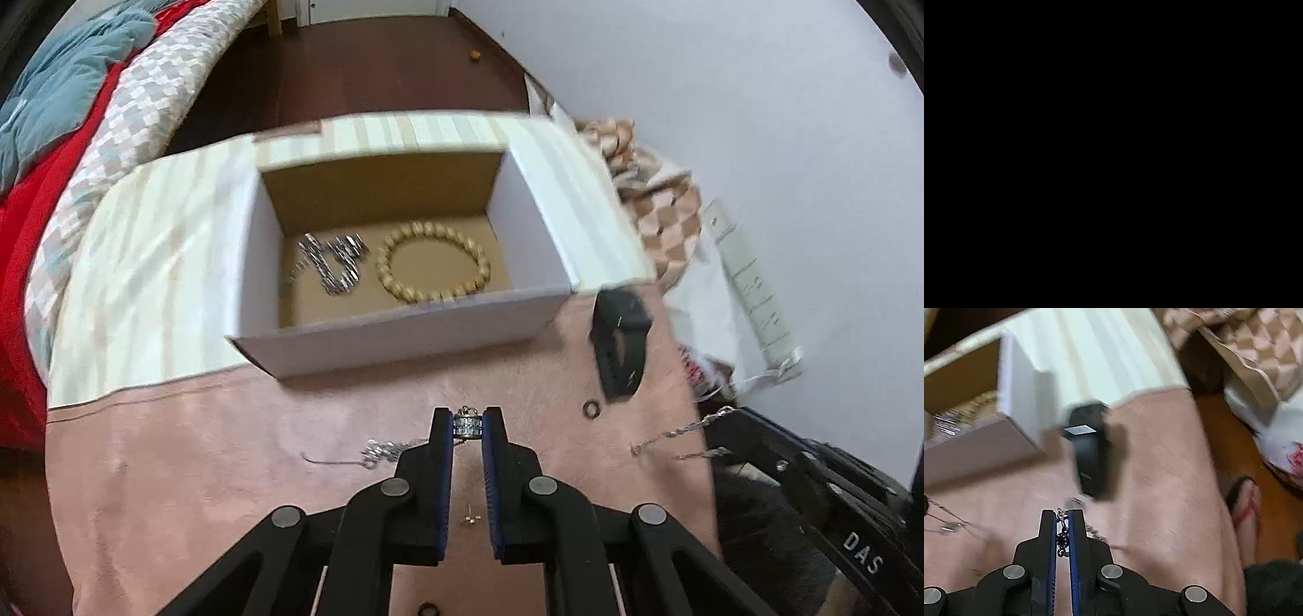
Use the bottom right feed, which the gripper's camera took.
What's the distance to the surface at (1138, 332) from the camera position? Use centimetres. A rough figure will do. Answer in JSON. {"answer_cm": 30}
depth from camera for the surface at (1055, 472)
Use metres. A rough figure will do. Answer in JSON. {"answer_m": 0.25}
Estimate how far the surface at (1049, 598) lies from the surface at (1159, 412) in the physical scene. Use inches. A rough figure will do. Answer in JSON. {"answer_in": 8}
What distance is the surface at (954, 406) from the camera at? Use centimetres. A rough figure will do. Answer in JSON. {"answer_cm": 32}
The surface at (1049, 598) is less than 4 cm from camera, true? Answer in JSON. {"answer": false}
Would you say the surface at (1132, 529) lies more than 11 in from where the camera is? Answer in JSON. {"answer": false}
